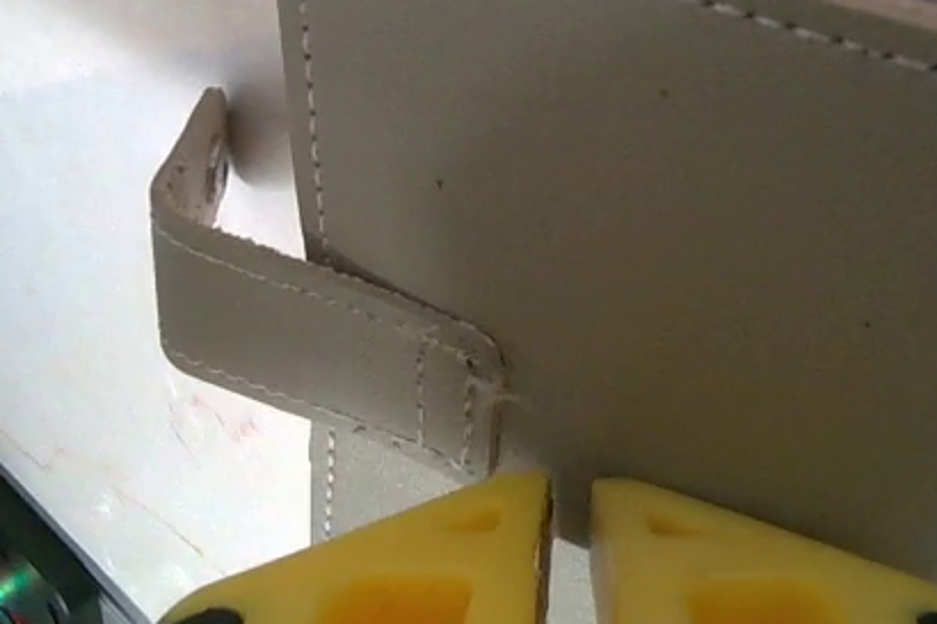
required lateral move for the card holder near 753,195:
right
